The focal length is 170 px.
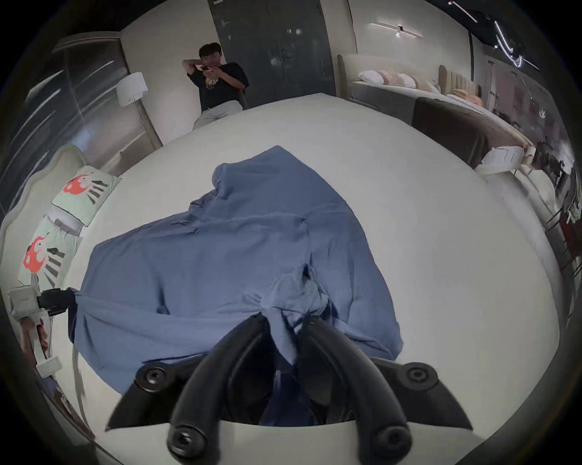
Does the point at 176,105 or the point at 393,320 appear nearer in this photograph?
the point at 393,320

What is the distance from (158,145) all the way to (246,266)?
112.95 inches

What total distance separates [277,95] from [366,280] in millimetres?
2788

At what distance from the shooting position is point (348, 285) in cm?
14.0

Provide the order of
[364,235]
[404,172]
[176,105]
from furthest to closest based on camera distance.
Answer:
[176,105]
[404,172]
[364,235]

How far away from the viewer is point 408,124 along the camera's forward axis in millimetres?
1138

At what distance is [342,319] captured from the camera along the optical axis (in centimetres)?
12.6

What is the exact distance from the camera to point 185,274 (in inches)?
6.82

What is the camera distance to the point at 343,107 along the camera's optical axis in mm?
548

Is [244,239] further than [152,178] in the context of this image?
No

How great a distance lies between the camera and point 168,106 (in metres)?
1.596

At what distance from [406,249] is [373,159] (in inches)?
7.57

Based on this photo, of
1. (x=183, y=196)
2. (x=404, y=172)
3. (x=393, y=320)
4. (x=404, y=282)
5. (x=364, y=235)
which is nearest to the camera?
(x=393, y=320)

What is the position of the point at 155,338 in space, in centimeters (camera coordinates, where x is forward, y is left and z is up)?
(12.8, 15.0, -11.7)

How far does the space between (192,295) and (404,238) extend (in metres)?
0.242

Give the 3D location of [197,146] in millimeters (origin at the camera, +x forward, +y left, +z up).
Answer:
(552, 362, 340)

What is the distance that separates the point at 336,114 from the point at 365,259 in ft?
1.820

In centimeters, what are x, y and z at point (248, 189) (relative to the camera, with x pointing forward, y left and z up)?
(24.4, 6.2, 6.5)

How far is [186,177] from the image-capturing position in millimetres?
377

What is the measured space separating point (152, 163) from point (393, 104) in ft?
6.790

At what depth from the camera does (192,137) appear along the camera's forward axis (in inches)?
28.44

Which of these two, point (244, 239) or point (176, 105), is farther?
point (176, 105)

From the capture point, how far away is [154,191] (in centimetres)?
38.5
